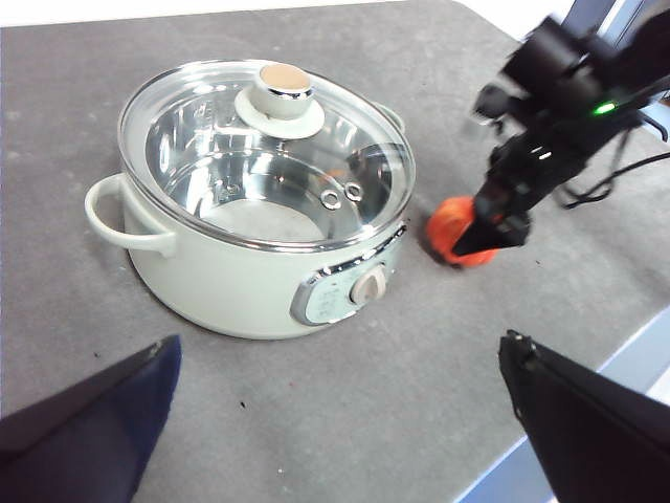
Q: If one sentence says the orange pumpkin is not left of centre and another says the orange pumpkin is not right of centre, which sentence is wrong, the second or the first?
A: The second.
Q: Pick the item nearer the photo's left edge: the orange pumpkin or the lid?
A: The lid.
